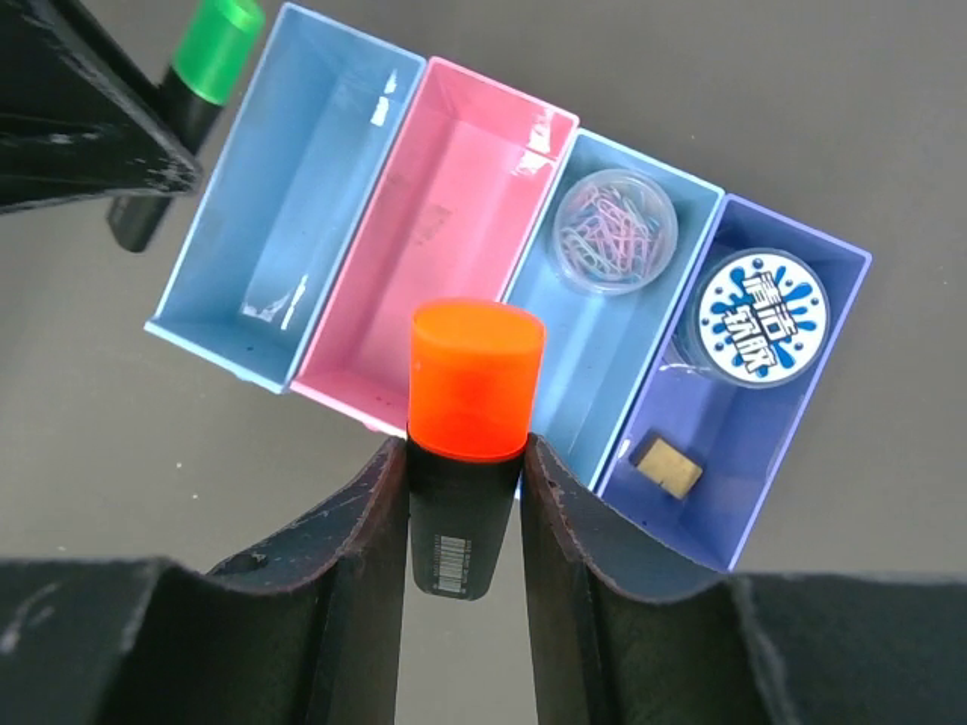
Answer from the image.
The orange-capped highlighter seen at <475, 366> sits twelve centimetres from the camera.
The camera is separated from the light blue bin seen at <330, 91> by thirty-four centimetres.
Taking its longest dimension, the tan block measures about three centimetres.
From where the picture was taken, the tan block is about thirty-three centimetres away.
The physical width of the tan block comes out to two centimetres.
